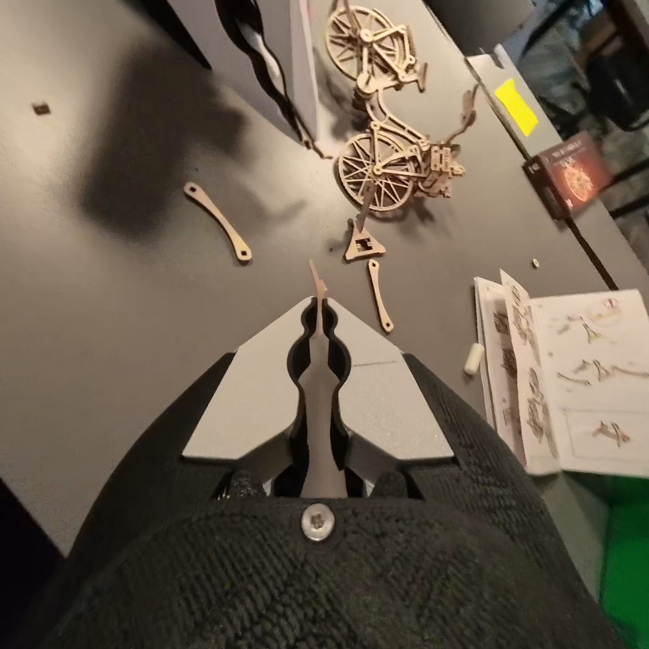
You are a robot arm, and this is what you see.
the thin wooden strip at pixel x=317, y=286 camera depth	8 in
the open instruction booklet at pixel x=567, y=371 → the surface at x=40, y=462 length	15 in
the grey table at pixel x=111, y=317 depth (from camera)	5 in
closer to camera (the small white cylinder at pixel x=474, y=357 vs the yellow note at pixel x=516, y=107)	The small white cylinder
true distance the yellow note at pixel x=516, y=107 to the small white cylinder at pixel x=474, y=357	18 in
extra camera distance the dark box at pixel x=567, y=174 compared to the wooden bicycle model at pixel x=384, y=171	7 in
measured depth of the open instruction booklet at pixel x=567, y=371	11 in
closer one (the surface at x=335, y=6, the surface at x=45, y=132)	The surface at x=45, y=132
